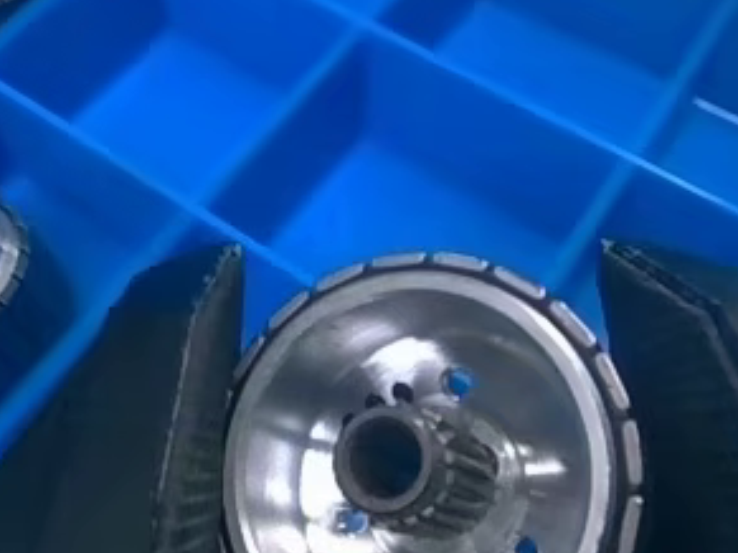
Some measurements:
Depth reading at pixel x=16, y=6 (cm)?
21.1 centimetres.

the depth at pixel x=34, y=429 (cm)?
7.5 centimetres.

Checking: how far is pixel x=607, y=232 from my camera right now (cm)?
18.1 centimetres.

